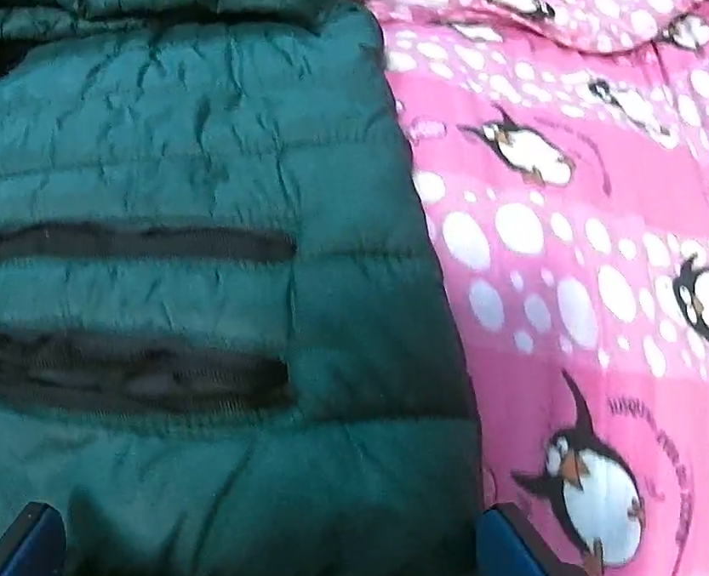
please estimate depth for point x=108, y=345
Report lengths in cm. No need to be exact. 13 cm
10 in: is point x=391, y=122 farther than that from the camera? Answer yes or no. no
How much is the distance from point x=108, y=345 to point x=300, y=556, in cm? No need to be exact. 8 cm
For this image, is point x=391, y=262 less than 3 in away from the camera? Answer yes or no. no
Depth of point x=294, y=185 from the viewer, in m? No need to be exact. 0.17 m
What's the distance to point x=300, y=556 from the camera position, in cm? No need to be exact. 11 cm
